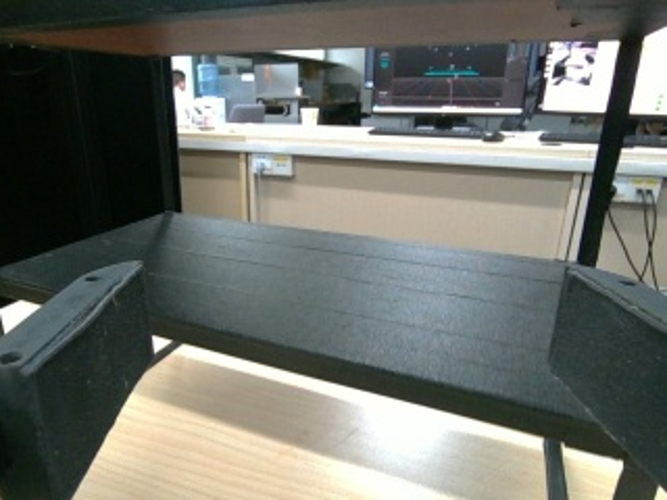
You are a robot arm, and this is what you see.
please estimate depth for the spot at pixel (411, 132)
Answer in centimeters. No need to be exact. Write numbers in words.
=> One hundred sixty-seven centimetres.
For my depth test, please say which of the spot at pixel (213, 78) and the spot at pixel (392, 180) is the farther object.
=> The spot at pixel (213, 78).
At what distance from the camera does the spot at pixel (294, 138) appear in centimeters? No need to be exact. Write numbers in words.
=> One hundred sixty-two centimetres.
